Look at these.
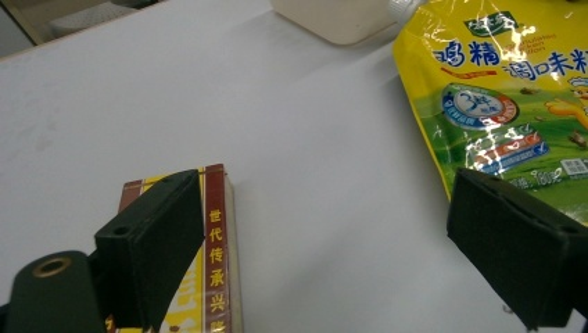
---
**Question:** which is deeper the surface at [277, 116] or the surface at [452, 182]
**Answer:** surface at [277, 116]

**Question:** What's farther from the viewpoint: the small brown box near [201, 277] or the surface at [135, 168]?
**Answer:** surface at [135, 168]

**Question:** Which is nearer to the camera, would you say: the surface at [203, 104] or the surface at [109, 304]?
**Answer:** surface at [109, 304]

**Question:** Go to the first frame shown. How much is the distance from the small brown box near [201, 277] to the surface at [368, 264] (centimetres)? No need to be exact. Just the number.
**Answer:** 8

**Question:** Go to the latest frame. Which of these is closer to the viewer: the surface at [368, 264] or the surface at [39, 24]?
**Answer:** surface at [368, 264]

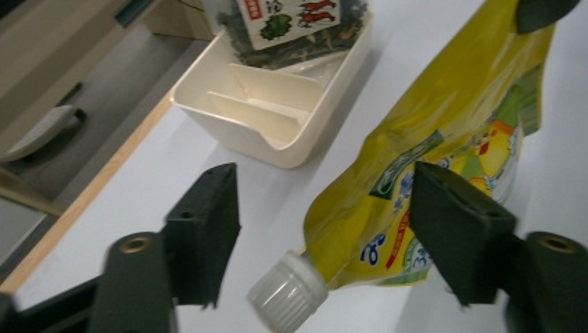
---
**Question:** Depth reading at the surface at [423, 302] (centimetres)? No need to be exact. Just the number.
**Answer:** 23

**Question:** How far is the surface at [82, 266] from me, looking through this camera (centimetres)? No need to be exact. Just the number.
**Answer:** 35

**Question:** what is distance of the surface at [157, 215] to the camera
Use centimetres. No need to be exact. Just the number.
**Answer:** 35

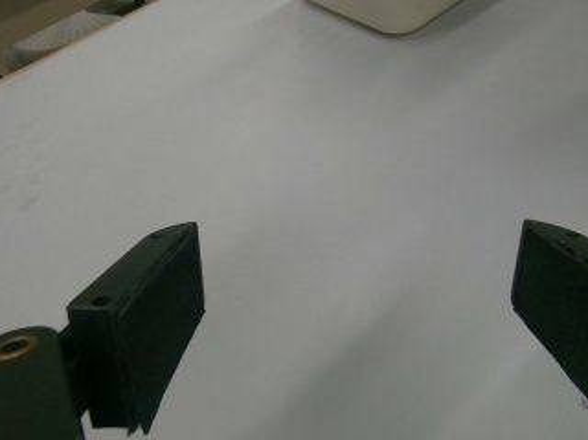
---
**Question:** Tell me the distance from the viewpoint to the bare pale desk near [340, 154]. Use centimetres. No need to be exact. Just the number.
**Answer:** 22

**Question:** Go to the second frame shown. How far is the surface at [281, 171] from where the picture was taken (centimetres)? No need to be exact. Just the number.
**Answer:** 34

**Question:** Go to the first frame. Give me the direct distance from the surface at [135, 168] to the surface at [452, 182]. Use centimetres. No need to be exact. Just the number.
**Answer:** 21

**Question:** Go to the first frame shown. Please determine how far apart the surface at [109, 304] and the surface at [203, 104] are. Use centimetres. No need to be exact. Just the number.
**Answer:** 21

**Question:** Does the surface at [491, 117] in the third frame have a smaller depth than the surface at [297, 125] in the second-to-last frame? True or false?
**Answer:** True.

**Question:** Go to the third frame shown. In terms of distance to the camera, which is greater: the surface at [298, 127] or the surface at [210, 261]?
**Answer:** surface at [298, 127]

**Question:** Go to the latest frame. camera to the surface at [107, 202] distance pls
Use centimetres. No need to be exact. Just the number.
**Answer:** 24

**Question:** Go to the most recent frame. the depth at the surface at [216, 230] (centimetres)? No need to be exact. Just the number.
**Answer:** 21

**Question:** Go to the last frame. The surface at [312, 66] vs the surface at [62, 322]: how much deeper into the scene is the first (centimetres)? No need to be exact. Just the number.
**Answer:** 8

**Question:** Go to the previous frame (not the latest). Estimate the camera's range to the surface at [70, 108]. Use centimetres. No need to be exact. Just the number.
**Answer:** 156

